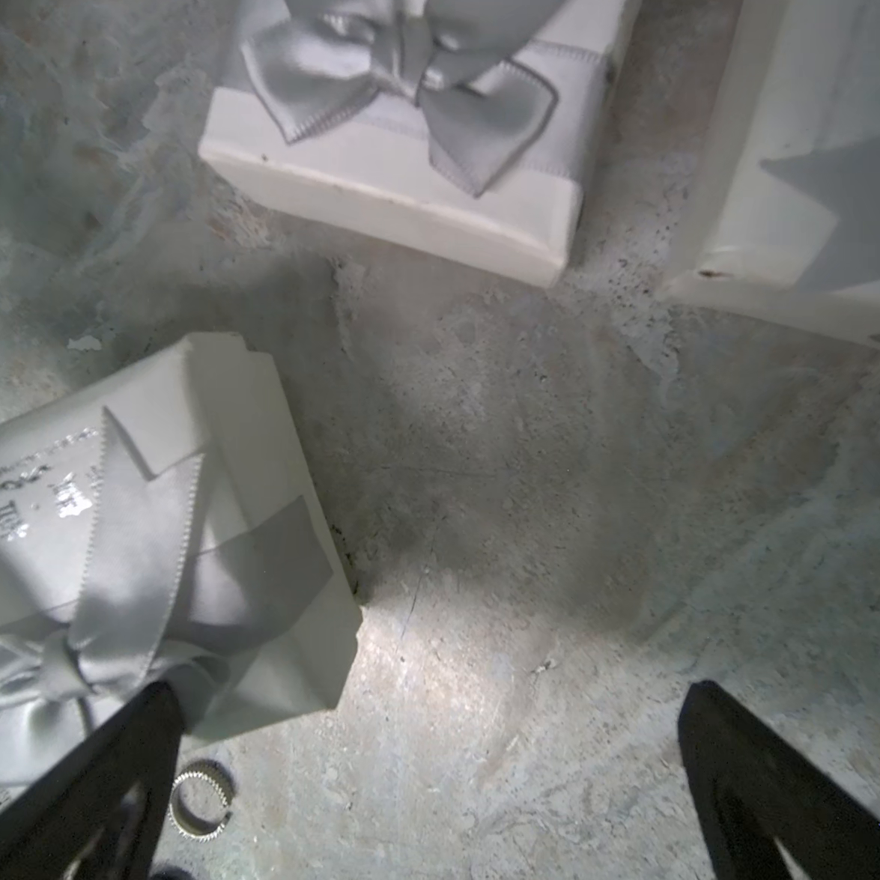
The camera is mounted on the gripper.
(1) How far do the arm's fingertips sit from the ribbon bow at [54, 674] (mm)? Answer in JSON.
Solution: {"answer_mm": 71}
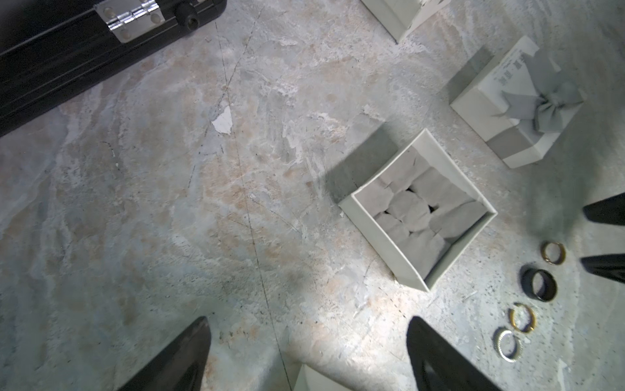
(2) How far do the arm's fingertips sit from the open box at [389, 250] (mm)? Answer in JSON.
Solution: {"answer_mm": 74}
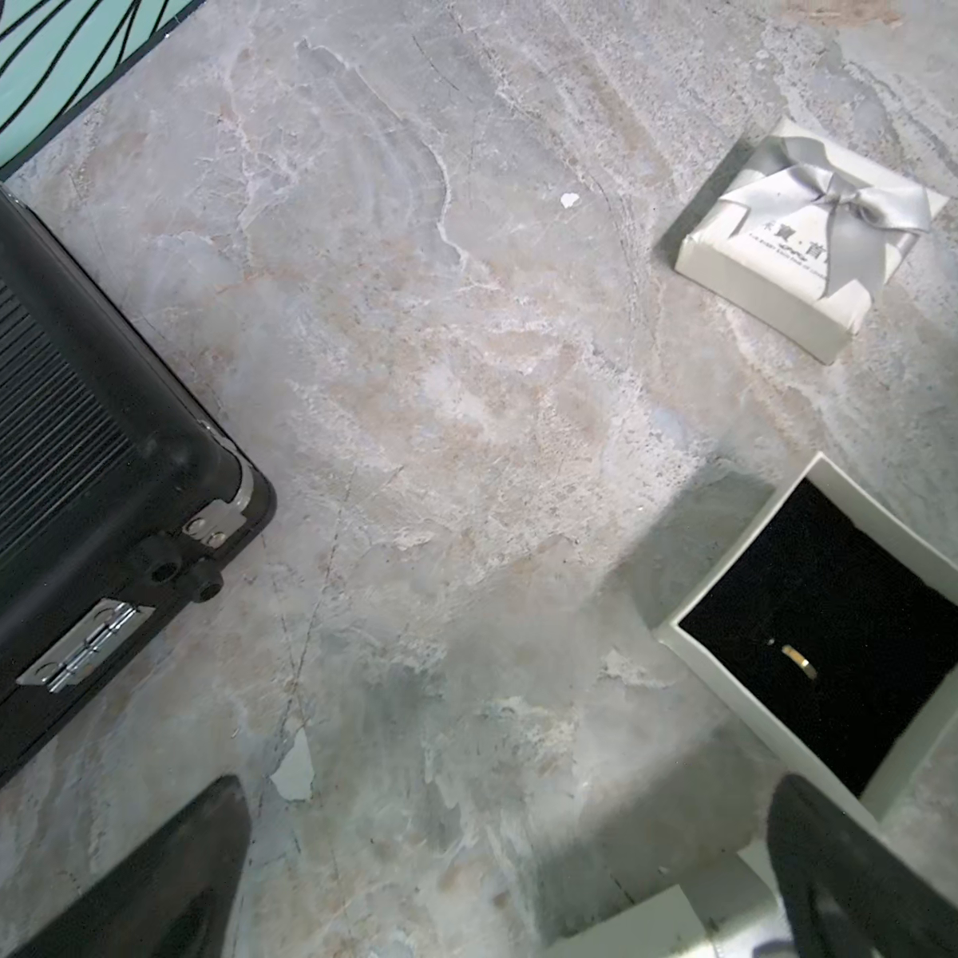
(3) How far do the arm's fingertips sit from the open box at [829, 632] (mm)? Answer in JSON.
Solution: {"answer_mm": 126}
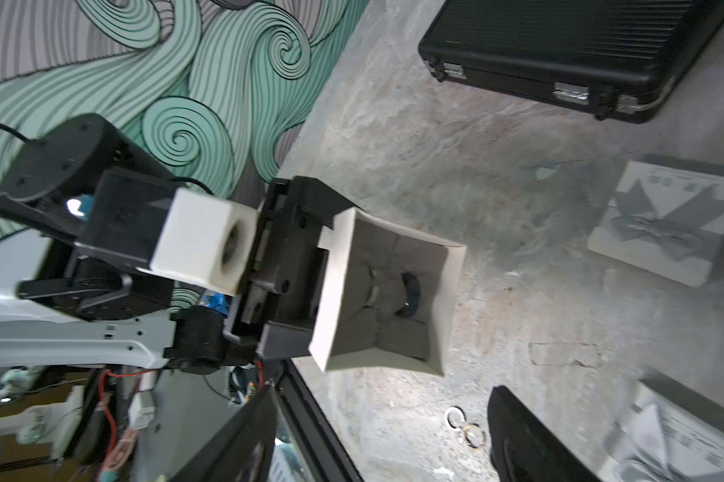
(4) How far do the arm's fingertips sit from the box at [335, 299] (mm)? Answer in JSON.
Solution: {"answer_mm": 58}
